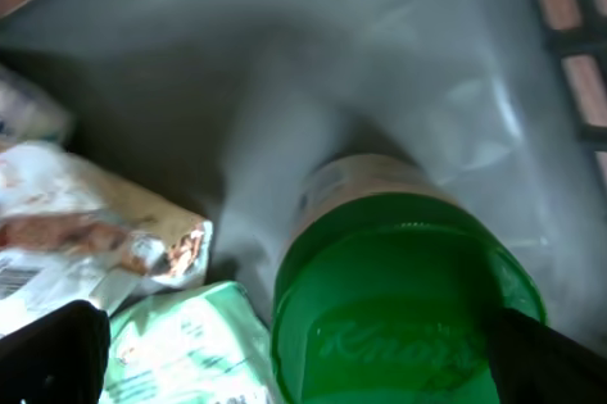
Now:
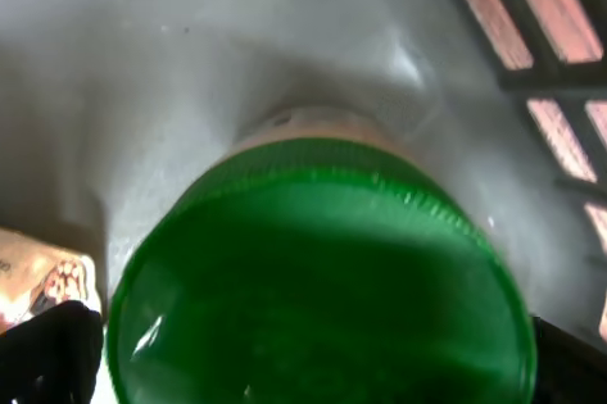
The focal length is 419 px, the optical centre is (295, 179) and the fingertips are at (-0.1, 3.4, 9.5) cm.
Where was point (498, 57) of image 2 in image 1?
[582, 114]
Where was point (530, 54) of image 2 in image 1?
out of view
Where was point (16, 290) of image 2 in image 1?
[158, 241]
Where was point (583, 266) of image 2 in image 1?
out of view
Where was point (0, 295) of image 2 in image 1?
[147, 243]
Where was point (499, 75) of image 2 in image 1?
[579, 129]
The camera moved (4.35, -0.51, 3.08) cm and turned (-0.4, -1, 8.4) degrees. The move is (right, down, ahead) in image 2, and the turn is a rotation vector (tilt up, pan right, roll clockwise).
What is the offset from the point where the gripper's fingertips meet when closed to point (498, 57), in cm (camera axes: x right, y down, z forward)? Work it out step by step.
In image 1: (582, 114)
Lens distortion: small
Without the rotation = (582, 114) rotated by (0.4, 1, -8.4) degrees = (580, 68)
Shift in x = 580 - 498 = 82 px
Pixels from centre = 580 - 295 = 285 px
Depth = (focal length × move right - pixels from centre × move ahead) / shift = (419 × 4.35 - 285 × 3.08) / 82 = (1822.65 - 877.8) / 82 = 944.85 / 82 = 11.5 cm
Right of the camera = (x - centre x) × depth / focal length = (498 - 295) × 11.5 / 419 = 5.6 cm
Down from the camera = (y - centre y) × depth / focal length = (57 - 179) × 11.5 / 419 = -3.3 cm
Offset = (right, down, depth) - fingertips = (5.6, -3.3, 11.5) - (-0.1, 3.4, 9.5) = (5.7, -6.7, 2.0) cm
Is that point where the fingertips would close? no
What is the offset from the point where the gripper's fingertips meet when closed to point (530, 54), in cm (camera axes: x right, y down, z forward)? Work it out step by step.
In image 1: out of view, so can't triangulate
Depth ≈ 9.9 cm
Right of the camera = (x - centre x) × depth / focal length = (530 - 295) × 9.9 / 419 = 5.6 cm
Down from the camera = (y - centre y) × depth / focal length = (54 - 179) × 9.9 / 419 = -3.0 cm
Offset = (right, down, depth) - fingertips = (5.6, -3.0, 9.9) - (-0.1, 3.4, 9.5) = (5.7, -6.4, 0.4) cm
Is that point where the fingertips would close? no
